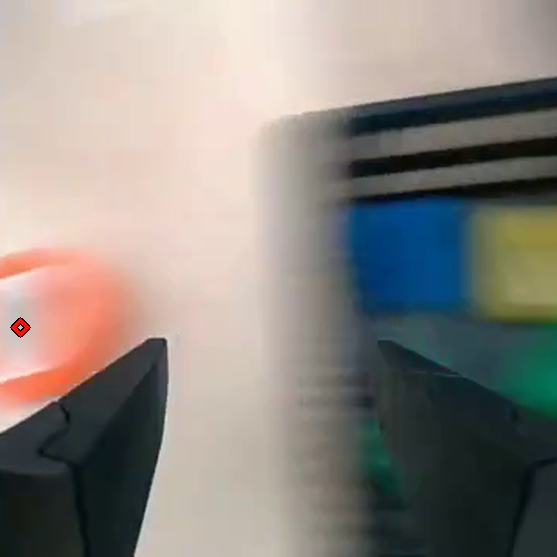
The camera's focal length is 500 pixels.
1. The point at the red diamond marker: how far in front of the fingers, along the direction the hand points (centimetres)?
8.4cm.
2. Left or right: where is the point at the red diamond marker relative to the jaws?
Left.
